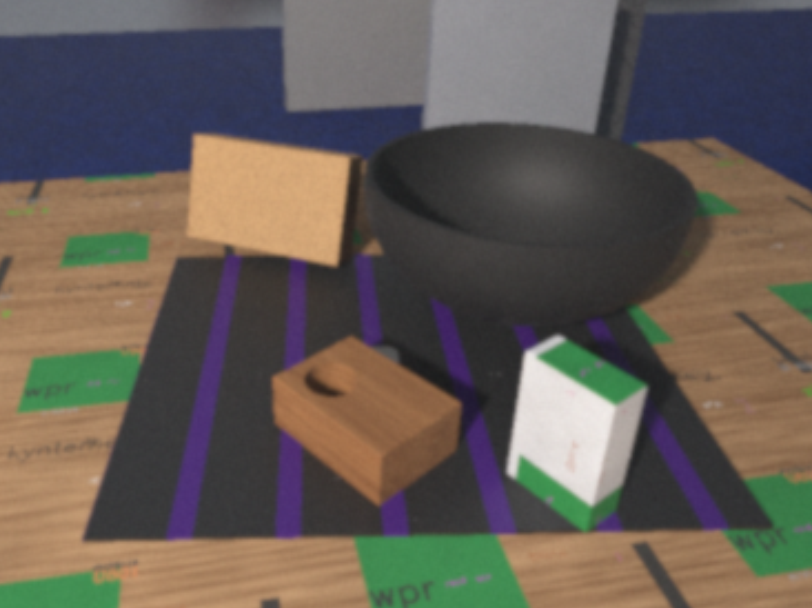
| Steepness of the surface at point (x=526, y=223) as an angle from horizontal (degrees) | 40 |
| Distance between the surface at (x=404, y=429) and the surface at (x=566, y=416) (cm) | 8 |
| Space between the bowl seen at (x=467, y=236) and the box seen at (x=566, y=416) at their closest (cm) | 8 |
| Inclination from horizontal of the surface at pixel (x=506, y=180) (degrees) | 63 |
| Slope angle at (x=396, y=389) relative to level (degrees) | 0 |
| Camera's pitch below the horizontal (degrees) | 32 |
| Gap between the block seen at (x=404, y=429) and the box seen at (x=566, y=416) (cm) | 3 |
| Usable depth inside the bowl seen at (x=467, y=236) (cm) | 9 |
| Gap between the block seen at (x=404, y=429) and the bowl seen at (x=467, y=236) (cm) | 7 |
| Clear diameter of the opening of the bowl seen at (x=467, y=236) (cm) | 22 |
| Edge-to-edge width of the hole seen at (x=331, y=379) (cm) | 3 |
